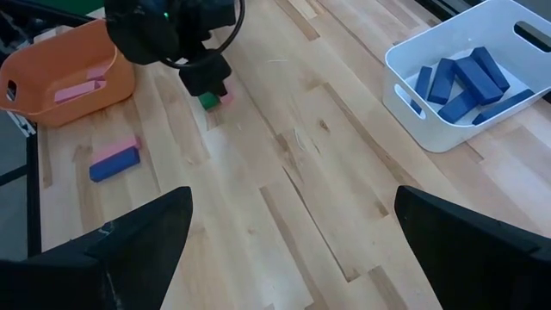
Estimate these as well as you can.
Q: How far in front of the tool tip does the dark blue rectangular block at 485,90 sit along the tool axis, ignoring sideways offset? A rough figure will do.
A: 27 cm
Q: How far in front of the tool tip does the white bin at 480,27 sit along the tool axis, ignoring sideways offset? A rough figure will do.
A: 33 cm
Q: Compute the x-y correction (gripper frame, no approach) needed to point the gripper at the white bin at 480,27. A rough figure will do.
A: right: 28 cm and up: 8 cm
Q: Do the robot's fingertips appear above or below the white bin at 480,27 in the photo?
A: below
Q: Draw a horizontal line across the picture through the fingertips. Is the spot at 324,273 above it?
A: no
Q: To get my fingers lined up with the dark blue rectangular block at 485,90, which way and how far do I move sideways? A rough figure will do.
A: right: 27 cm
